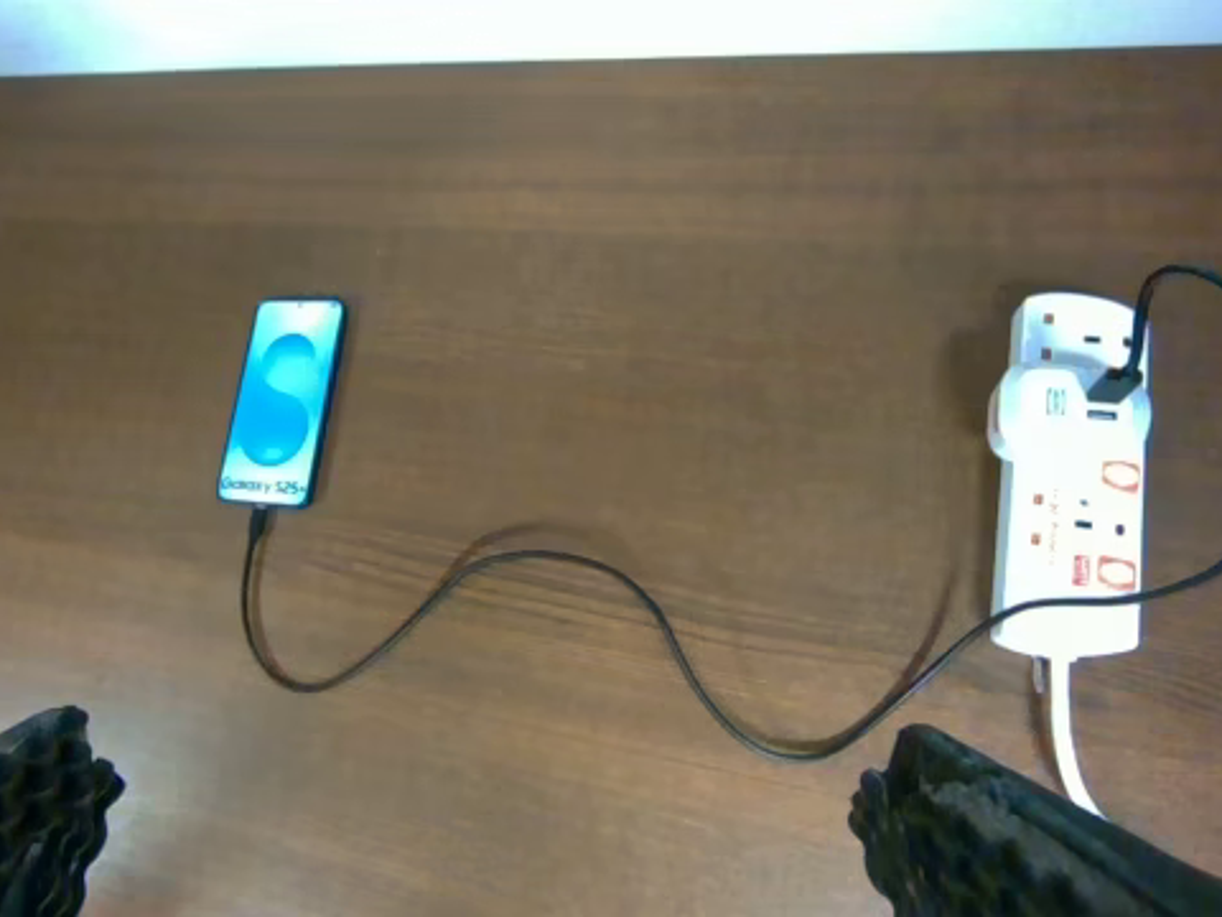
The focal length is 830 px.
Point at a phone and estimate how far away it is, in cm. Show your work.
Location: (294, 347)
Endpoints: (263, 502), (302, 302)
Size in the image = sqrt((302 - 263)^2 + (502 - 302)^2) = 204 px
Real size: about 15.4 cm
Depth = focal length * real size / size in the image = 830 * 15.4 / 204 = 62.7 cm
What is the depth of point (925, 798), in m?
0.085
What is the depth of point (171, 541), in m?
0.606
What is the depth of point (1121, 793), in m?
0.427
